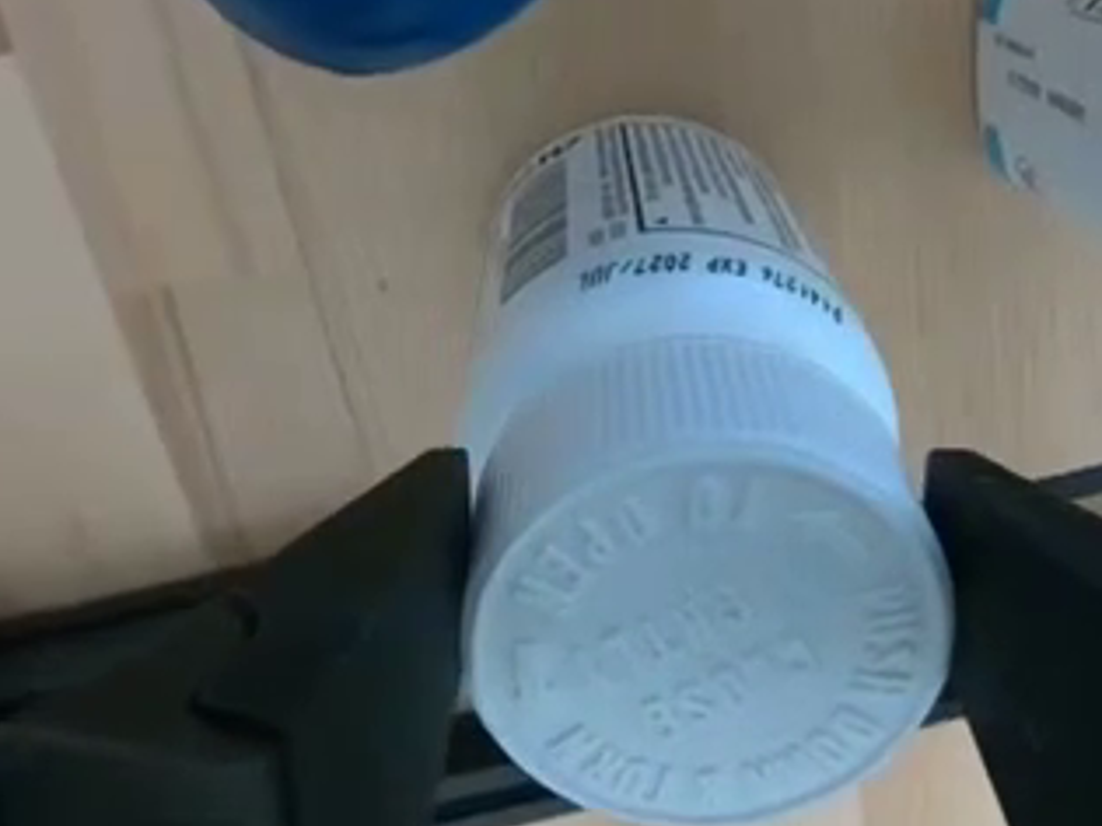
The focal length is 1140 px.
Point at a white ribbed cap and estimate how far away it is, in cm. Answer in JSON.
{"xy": [708, 610], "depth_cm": 9.8}
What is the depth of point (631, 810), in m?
0.105
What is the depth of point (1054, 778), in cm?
8.2
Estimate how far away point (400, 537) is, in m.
0.084
